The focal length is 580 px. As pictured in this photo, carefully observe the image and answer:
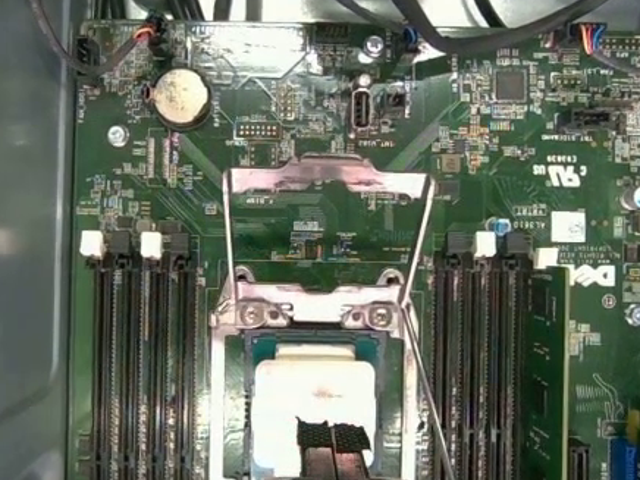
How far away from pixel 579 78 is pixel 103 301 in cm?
19.6

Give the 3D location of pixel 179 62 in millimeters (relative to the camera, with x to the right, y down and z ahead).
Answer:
(-53, -67, 214)

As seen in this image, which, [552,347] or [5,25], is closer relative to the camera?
[5,25]

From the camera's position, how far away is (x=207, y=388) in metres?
0.214

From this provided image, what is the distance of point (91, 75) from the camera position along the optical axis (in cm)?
21.1

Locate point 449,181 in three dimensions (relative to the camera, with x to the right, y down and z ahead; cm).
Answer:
(4.8, -2.2, 22.0)

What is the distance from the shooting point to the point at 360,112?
0.205m

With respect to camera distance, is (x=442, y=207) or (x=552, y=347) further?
(x=442, y=207)

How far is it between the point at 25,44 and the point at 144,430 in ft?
0.456

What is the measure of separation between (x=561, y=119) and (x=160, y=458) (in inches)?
7.65

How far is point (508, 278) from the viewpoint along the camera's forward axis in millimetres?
217

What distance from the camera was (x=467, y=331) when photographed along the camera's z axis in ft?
0.715

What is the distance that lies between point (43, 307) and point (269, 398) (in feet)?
0.277

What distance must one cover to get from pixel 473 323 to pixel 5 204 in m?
0.163

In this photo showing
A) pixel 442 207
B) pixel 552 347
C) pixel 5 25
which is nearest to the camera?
pixel 5 25

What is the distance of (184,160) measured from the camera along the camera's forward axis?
21.5 cm

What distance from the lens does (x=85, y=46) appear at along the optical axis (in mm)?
204

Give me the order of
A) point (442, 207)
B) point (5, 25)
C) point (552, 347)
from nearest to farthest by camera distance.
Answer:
point (5, 25) → point (552, 347) → point (442, 207)

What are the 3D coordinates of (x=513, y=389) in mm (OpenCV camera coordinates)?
(71, 55, 219)

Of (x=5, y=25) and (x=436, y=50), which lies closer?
(x=5, y=25)

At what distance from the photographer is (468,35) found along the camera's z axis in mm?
218

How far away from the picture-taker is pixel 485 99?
0.725 ft

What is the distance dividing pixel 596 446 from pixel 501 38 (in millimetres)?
156
